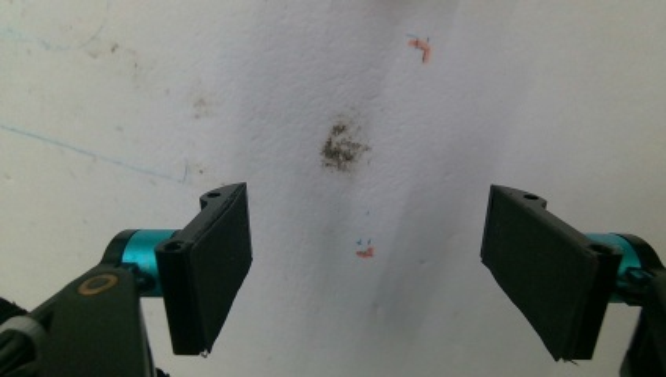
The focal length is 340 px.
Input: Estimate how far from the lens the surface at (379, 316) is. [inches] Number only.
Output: 7.2
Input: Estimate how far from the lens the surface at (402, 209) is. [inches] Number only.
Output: 6.4
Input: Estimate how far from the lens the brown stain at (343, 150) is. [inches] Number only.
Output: 6.3
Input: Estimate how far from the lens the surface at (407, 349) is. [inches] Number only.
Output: 7.2
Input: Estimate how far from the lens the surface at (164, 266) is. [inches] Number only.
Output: 2.6
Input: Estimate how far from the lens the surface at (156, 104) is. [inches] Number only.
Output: 6.9
